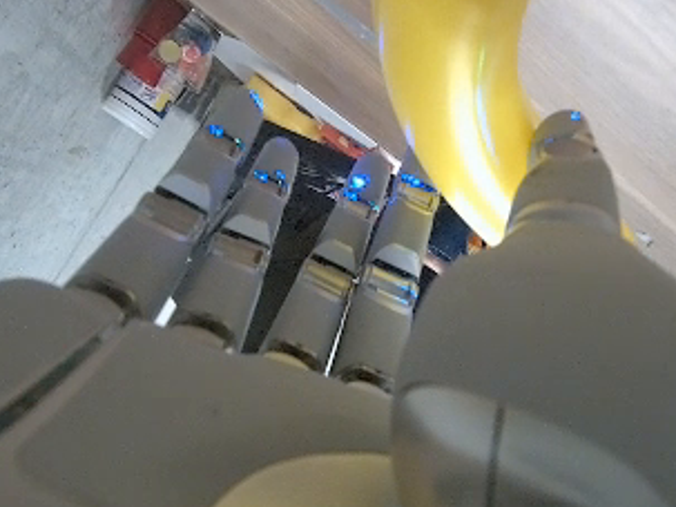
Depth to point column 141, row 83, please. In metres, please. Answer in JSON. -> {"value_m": 1.014}
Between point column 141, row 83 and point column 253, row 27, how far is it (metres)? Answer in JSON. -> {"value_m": 0.540}
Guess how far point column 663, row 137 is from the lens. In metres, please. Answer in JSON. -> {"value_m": 0.291}
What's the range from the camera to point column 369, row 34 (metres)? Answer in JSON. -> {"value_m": 0.413}
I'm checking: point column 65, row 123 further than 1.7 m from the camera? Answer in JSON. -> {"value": false}
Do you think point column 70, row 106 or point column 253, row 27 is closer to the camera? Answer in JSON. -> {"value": "point column 253, row 27"}
